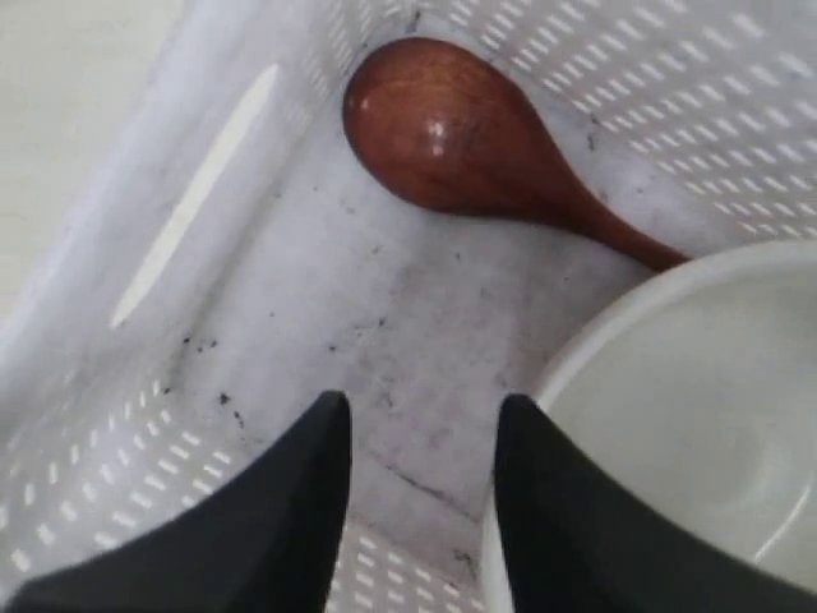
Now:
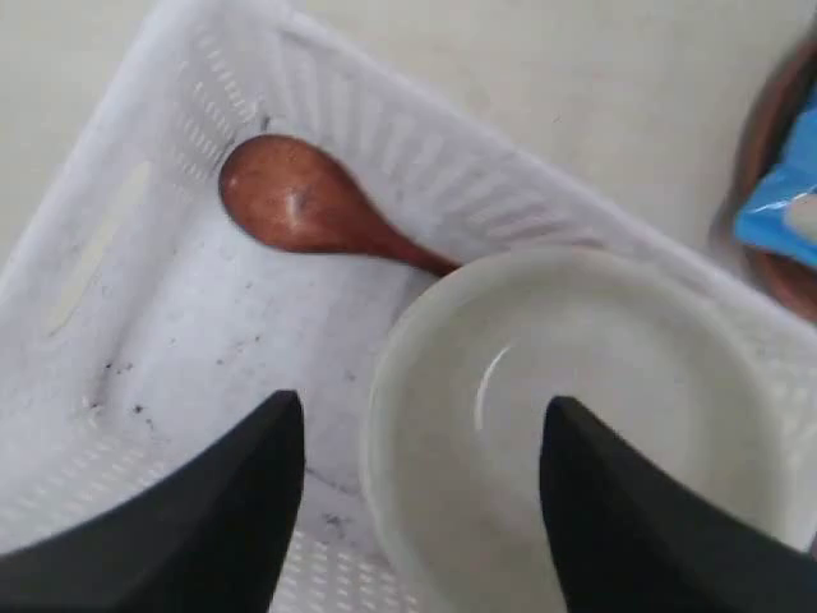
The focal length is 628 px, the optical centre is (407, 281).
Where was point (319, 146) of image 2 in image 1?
[489, 61]
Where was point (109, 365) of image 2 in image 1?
[187, 340]
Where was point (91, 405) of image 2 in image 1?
[163, 390]
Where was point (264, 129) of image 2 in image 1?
[413, 29]
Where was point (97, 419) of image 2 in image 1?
[170, 409]
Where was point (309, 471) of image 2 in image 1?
[433, 494]
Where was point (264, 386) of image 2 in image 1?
[385, 383]
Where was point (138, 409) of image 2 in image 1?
[224, 398]
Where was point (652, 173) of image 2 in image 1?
out of view
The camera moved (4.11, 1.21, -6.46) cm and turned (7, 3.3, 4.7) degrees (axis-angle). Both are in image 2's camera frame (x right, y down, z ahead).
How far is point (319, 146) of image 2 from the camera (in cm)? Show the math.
Same point in image 1: (489, 61)
Lens distortion: small
With the camera's turn undone = (489, 61) rotated by (-7, -3.3, -4.7) degrees = (436, 141)
Disparity in x = 436 - 319 = 117 px
Pixels from centre = 436 - 407 = 29 px
Depth = (focal length · move right - pixels from centre · move ahead) / disparity = (628 · 4.11 - 29 · (-6.46)) / 117 = (2581.08 - (-187.34)) / 117 = 2768.42 / 117 = 23.7 cm
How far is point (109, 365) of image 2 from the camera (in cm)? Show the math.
Same point in image 1: (187, 340)
Lens distortion: small
With the camera's turn undone = (187, 340) rotated by (-7, -3.3, -4.7) degrees = (149, 441)
Disparity in y = 441 - 365 = 76 px
Pixels from centre = 441 - 281 = 160 px
Depth = (focal length · move down - pixels from centre · move ahead) / disparity = (628 · 1.21 - 160 · (-6.46)) / 76 = (759.88 - (-1033.6)) / 76 = 1793.48 / 76 = 23.6 cm
